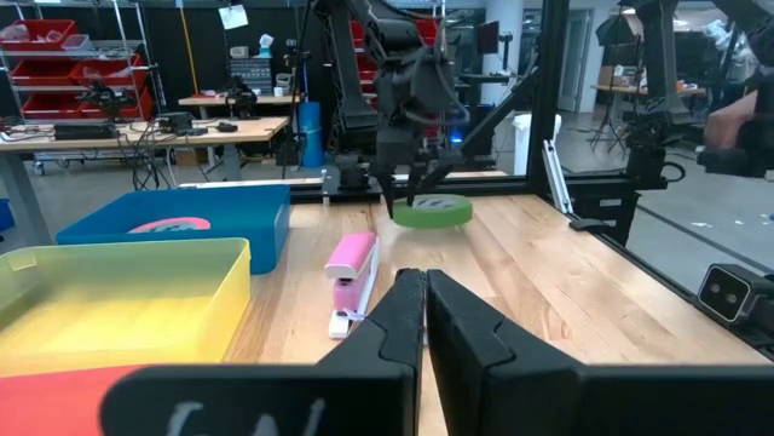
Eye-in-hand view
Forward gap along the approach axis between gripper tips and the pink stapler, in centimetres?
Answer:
The pink stapler is 21.7 cm ahead.
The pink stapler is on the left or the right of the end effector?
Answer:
My answer: left.
